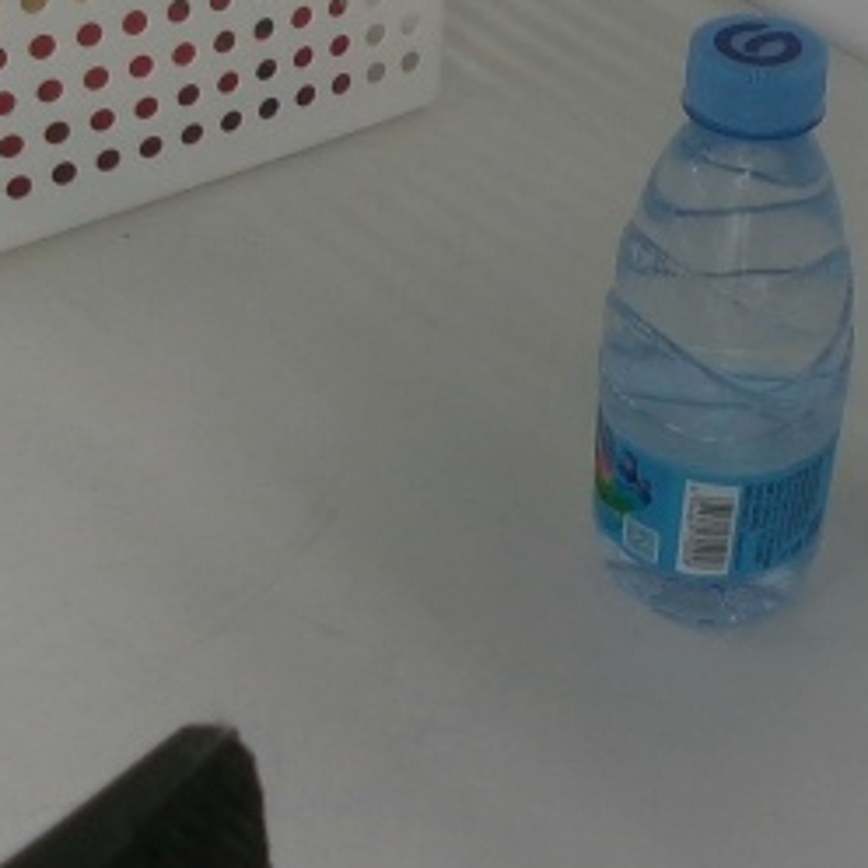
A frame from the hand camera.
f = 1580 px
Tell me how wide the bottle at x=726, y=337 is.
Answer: The bottle at x=726, y=337 has a width of 62 mm.
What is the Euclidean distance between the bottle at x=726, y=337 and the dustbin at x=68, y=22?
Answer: Straight-line distance, the bottle at x=726, y=337 to the dustbin at x=68, y=22: 263 mm.
